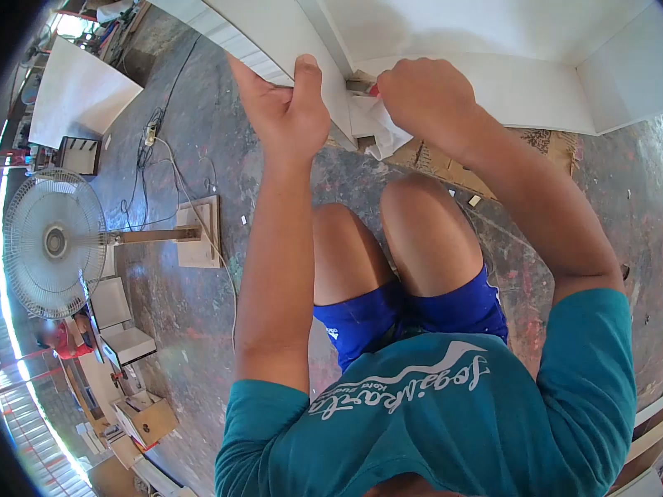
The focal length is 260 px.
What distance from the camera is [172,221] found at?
1.212 meters

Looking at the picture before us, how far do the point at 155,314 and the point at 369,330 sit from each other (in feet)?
5.231

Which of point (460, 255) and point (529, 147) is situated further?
point (460, 255)

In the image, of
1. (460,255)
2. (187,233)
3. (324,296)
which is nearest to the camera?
(460,255)

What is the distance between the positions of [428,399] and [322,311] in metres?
0.299

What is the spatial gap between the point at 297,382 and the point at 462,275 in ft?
1.040

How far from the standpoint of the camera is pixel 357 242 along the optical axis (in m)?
0.467

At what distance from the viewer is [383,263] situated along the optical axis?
50.0cm

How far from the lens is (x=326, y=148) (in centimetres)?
83.3

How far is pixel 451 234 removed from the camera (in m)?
0.383

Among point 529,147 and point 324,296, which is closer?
point 529,147

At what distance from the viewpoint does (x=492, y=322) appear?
419mm

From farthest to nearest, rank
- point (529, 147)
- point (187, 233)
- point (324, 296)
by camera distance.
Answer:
point (187, 233) > point (324, 296) > point (529, 147)

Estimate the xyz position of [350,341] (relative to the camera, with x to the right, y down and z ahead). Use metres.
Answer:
(0.037, 0.188, 0.494)

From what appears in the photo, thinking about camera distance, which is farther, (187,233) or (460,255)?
(187,233)

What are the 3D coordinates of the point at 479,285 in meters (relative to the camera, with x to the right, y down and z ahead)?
(0.280, 0.071, 0.423)

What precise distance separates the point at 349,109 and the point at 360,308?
1.161 feet

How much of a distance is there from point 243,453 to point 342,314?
32.3 centimetres

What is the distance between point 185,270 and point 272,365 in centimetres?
111.1

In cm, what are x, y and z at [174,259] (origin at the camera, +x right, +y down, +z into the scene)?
(-86.3, 5.5, 120.4)

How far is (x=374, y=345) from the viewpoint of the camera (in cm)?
47.8

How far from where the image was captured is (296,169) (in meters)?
0.224

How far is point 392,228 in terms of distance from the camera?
0.428 m
